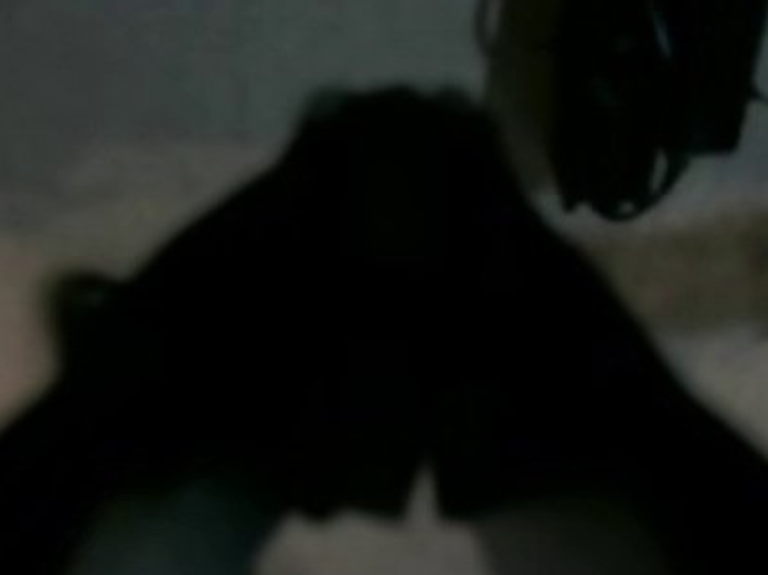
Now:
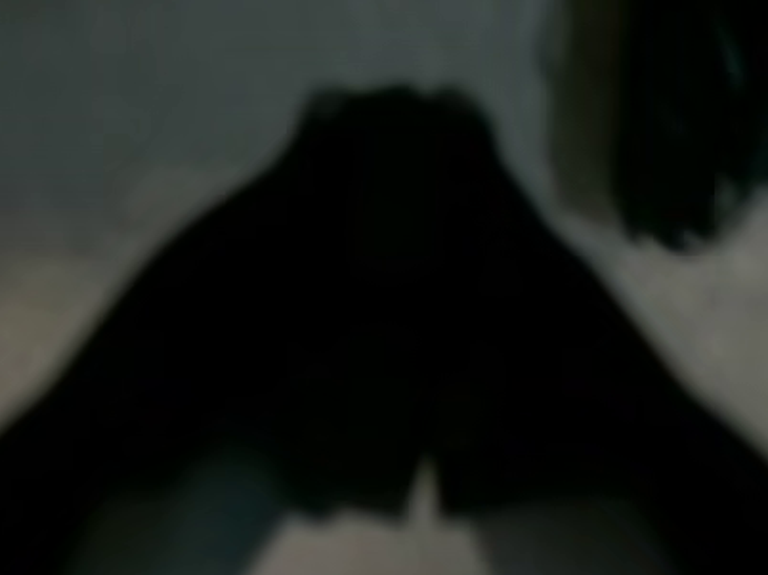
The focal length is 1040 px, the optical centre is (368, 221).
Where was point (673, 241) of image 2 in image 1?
[610, 212]
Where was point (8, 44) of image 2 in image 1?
out of view
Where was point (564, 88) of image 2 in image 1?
[501, 64]
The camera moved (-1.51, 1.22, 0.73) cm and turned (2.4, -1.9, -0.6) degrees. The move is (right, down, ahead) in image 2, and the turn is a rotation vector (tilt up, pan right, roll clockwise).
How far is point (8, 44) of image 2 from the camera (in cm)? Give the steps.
In image 1: out of view, so can't triangulate
Depth ~ 65.2 cm
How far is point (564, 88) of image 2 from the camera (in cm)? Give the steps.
In image 1: (501, 64)
Lens distortion: small
With the camera's turn undone = (501, 64) rotated by (-2.4, 1.9, 0.6) degrees = (537, 109)
Shift in x = 537 - 564 = -27 px
Pixels from centre = 537 - 368 = 169 px
Depth = (focal length * move right - pixels from centre * move ahead) / shift = (1040 * (-1.51) - 169 * 0.73) / (-27) = (-1570.4 - 123.37) / (-27) = -1693.77 / (-27) = 62.7 cm
